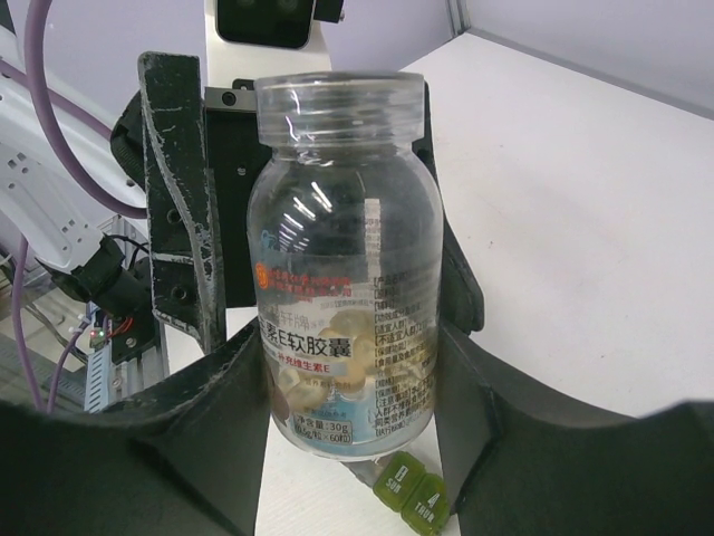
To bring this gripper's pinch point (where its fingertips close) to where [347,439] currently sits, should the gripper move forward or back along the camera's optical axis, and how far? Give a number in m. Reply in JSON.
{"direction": "back", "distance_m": 0.038}

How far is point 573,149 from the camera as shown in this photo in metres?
0.54

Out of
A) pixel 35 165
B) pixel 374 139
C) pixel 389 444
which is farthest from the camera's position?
pixel 35 165

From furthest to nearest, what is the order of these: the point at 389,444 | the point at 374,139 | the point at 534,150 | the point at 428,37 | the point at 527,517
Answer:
the point at 428,37
the point at 534,150
the point at 389,444
the point at 374,139
the point at 527,517

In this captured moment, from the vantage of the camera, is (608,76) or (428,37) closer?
(608,76)

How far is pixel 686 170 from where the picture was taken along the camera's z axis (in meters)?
0.46

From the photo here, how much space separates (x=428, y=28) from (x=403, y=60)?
80 millimetres

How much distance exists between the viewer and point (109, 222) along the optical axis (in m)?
0.83

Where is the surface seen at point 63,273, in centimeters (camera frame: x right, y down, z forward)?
(-36.4, 0.2, 53.0)

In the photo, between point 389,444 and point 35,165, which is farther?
point 35,165

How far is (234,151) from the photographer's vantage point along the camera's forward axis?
0.611 ft

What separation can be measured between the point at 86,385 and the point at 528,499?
66.1 centimetres

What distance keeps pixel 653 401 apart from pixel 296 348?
0.35 m

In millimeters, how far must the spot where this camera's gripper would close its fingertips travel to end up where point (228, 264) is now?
68

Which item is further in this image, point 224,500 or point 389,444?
point 389,444

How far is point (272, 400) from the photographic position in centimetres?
12.0

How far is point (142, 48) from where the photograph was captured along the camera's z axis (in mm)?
718

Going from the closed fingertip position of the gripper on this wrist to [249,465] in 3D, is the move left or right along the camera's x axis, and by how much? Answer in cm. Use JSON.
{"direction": "left", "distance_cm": 2.5}

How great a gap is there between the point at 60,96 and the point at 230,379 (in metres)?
0.30

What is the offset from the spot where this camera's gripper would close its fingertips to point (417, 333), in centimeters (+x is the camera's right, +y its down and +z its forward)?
(1.6, -0.2, -4.0)

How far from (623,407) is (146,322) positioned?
0.57 m

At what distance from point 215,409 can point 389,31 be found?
934 millimetres

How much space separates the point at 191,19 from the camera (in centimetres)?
72.0

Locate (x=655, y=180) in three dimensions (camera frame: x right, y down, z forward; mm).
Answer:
(324, -99, 469)

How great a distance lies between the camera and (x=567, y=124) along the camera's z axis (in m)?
0.58

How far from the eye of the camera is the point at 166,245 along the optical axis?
145 mm

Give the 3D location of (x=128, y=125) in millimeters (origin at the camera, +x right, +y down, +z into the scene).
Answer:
(-121, -77, 227)
